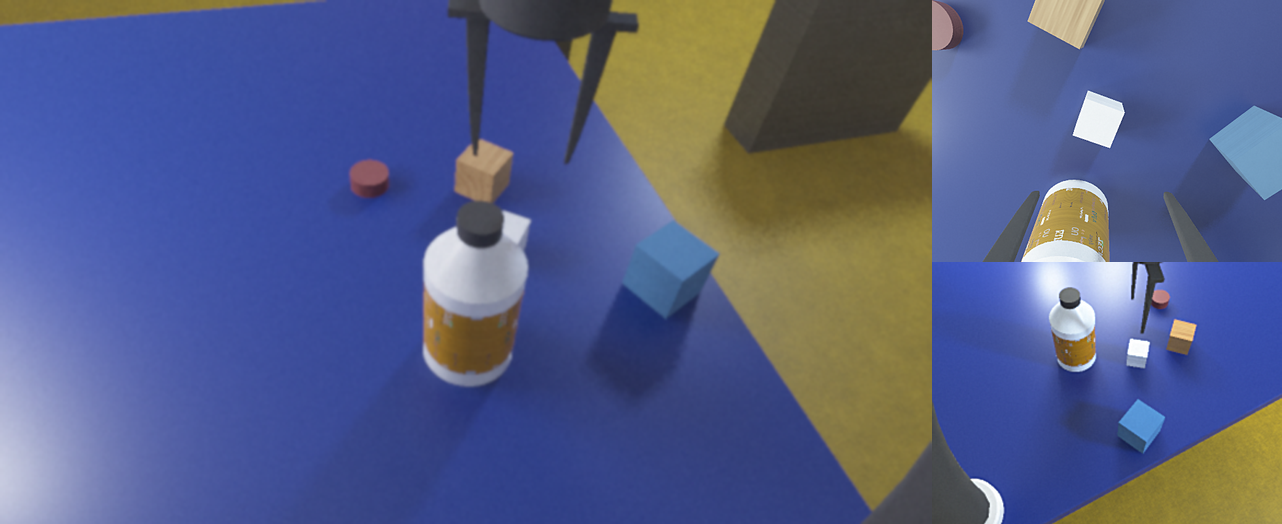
Q1. Please determine whether the spot at pixel 1190,179 is closer to the camera than the bottle at 1068,245.
A. Yes
B. No
A1. B

Q2. Guess how far the cube at 1098,119 is from the lens.
A. 20.4 cm
B. 35.3 cm
C. 11.8 cm
A2. A

Q3. need distance the cube at 1098,119 to the spot at pixel 1182,33
A. 19.2 cm
B. 9.8 cm
A3. B

Q4. For this image, is the cap at 933,24 less than 30 cm away from the camera?
A. Yes
B. No
A4. A

Q5. The block at 1067,10 from the bottle at 1068,245, distance?
A. 7.8 cm
B. 32.2 cm
C. 15.8 cm
D. 3.8 cm
A5. C

Q6. Give me the range from the camera to the block at 1067,10.
A. 17.2 cm
B. 9.9 cm
C. 29.8 cm
D. 5.7 cm
A6. A

Q7. Quick one: depth of the spot at pixel 1238,203?
A. 27.1 cm
B. 14.0 cm
A7. A

